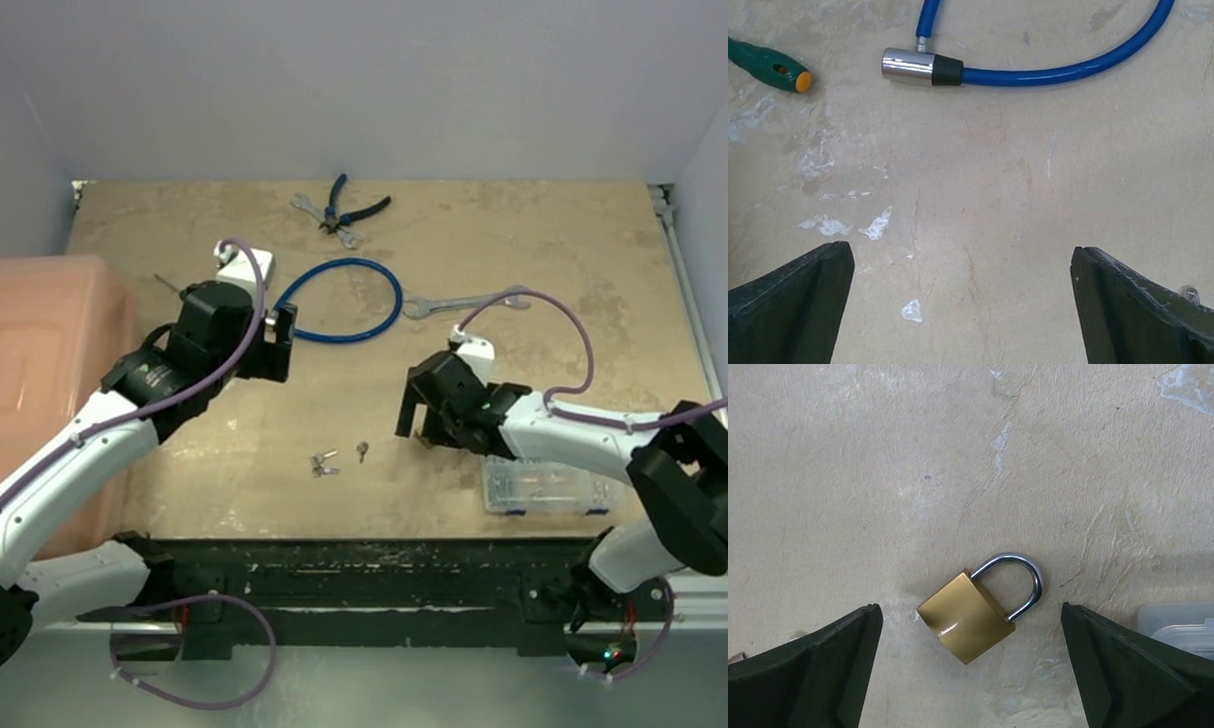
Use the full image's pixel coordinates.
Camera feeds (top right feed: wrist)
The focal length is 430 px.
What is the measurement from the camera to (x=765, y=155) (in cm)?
34.6

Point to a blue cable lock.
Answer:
(1023, 73)

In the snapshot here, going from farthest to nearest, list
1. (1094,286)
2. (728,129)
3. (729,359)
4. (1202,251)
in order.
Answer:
(728,129), (1202,251), (1094,286), (729,359)

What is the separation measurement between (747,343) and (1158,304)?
0.274 feet

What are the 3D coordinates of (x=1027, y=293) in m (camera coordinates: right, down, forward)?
(0.043, 0.085, 0.324)

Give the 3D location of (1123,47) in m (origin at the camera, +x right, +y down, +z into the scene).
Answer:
(0.120, -0.106, 0.331)

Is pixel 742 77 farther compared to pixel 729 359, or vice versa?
pixel 742 77

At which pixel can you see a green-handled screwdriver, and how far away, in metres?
[749, 56], 0.331 metres

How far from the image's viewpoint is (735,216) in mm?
342

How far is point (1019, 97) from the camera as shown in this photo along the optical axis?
0.34 metres

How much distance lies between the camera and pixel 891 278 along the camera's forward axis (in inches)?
13.00

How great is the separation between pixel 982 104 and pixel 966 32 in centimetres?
6.2

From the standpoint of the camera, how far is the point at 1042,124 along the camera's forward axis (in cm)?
33.8

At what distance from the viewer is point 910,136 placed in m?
0.34

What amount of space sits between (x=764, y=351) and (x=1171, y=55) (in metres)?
0.35

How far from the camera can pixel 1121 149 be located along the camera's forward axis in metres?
0.33

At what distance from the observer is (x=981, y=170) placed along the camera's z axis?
0.34 metres

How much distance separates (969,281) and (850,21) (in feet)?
0.77

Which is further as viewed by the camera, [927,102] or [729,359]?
[927,102]
